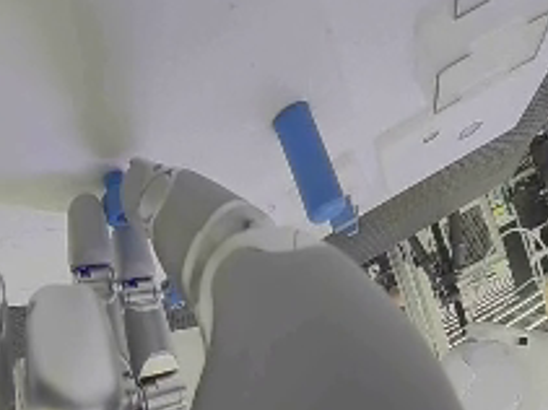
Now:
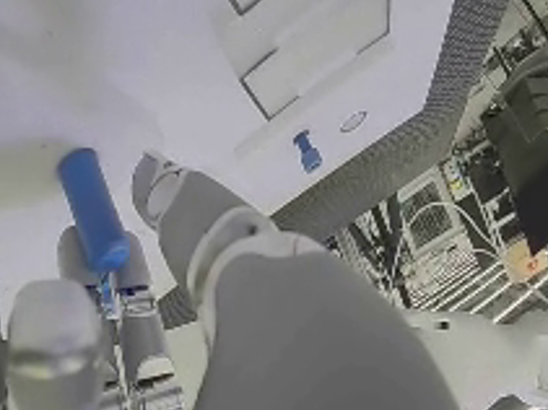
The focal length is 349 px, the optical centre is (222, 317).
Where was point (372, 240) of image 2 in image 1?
[431, 254]
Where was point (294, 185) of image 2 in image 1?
[404, 183]
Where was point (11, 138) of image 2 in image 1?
[253, 65]
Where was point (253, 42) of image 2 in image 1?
[454, 45]
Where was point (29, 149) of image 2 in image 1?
[259, 83]
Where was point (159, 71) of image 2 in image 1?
[381, 46]
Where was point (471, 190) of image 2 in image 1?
[514, 217]
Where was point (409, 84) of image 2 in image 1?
[517, 102]
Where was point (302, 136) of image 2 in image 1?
[433, 137]
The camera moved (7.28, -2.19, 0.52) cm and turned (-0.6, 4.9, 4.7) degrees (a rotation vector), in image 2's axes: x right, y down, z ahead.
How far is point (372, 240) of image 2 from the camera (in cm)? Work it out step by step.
Match in image 1: (431, 254)
Lens distortion: too large to triangulate
Depth ≈ 84.3 cm
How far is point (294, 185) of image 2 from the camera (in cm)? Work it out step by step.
Match in image 1: (404, 183)
Lens distortion: too large to triangulate
Depth ≈ 30.3 cm
